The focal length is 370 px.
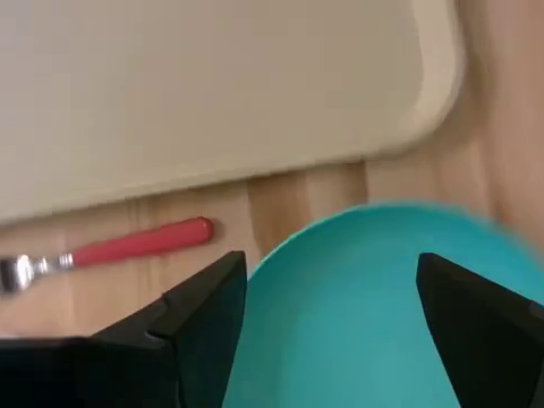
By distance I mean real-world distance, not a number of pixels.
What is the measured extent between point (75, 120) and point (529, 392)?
301mm

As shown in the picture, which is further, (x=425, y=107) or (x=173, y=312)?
(x=425, y=107)

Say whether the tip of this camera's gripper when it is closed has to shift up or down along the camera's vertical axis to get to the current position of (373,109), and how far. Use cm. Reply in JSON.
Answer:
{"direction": "up", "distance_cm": 9.0}

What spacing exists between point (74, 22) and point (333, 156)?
0.700 feet

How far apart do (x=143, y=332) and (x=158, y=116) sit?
9.27 inches

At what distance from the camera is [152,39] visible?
0.28 meters

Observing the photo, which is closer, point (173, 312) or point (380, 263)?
point (173, 312)

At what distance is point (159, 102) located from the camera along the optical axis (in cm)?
27.5

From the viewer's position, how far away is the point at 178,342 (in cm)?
6.2

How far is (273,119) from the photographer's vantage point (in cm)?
26.9

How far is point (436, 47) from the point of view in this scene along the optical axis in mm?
266

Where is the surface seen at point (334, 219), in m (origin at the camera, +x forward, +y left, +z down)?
(0.235, -0.041, 0.010)

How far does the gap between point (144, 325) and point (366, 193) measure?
0.719 ft

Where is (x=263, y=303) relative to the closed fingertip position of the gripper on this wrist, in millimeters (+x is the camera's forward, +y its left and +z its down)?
(140, 26, 47)

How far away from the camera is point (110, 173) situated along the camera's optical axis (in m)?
0.27

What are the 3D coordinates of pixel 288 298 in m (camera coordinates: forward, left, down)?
(0.252, -0.012, 0.065)

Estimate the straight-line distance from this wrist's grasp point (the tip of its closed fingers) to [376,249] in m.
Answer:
0.15

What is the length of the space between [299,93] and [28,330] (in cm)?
25.4

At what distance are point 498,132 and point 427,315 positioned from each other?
0.743 feet

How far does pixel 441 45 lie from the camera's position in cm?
26.6

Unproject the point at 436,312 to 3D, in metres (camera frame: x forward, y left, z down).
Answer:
(0.090, -0.042, 0.028)

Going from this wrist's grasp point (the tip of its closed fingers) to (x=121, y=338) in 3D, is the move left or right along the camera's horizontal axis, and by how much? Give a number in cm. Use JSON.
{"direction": "left", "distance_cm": 4.5}

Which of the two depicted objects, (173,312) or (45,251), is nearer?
(173,312)

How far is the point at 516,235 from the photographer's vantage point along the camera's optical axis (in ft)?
0.84

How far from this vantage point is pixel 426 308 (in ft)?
0.31
